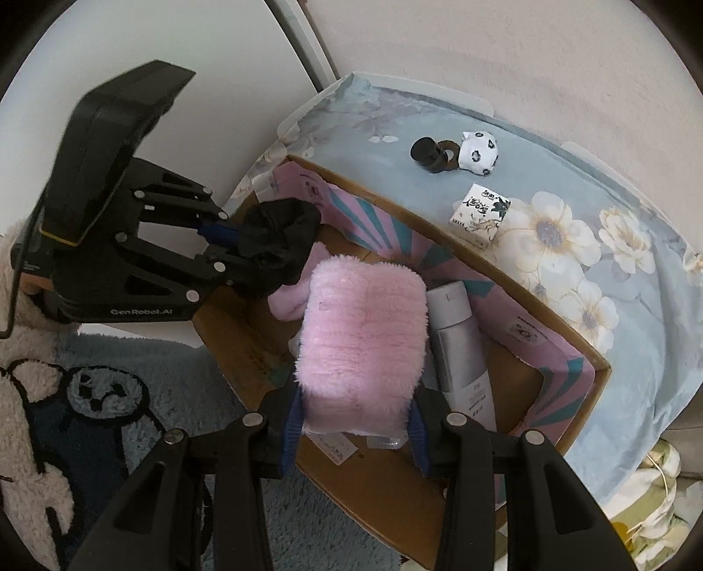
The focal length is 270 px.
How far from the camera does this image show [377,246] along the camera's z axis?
24.1cm

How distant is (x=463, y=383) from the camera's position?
15.8cm

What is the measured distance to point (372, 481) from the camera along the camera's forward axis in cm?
15.2

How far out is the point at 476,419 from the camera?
0.159 metres

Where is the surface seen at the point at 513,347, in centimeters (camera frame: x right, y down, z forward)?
(13.2, 3.9, 18.6)

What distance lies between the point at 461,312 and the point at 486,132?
238mm

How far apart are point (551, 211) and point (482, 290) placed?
0.168 m

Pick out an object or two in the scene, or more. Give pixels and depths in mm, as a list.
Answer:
- grey tube (462,351): 160 mm
- pink fluffy sock (362,338): 106 mm

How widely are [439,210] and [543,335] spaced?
0.561 feet

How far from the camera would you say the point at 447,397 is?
160 mm

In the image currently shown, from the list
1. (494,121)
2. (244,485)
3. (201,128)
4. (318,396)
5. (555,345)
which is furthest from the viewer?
(201,128)

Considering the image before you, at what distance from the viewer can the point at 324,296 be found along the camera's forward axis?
0.378ft

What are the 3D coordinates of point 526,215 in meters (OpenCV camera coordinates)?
(0.184, -0.088, 0.228)

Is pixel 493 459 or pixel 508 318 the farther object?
pixel 508 318

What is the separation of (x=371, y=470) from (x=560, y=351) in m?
0.152

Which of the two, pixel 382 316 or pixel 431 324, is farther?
pixel 431 324

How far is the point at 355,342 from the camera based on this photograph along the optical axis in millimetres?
105

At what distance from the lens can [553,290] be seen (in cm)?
20.0
